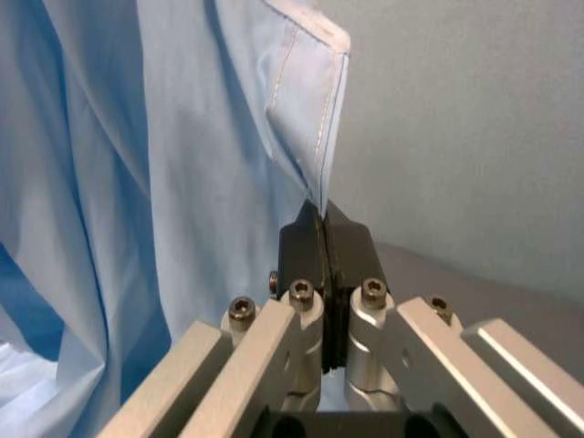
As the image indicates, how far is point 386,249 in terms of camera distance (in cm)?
50.1

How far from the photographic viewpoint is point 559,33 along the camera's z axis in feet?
1.035

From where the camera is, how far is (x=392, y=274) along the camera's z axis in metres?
0.459

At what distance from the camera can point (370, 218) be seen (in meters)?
0.511
